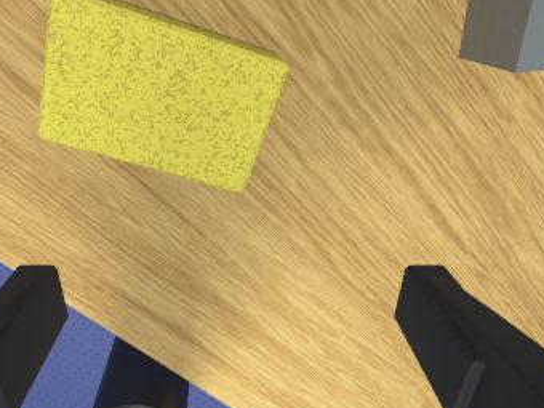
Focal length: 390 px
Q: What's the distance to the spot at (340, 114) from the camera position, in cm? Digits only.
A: 24.5
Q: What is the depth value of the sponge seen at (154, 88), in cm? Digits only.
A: 18.7
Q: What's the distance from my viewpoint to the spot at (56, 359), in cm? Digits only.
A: 129.1
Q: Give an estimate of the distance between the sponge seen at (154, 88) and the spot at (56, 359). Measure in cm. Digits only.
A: 143.7
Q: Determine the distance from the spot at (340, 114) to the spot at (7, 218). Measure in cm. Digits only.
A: 23.2
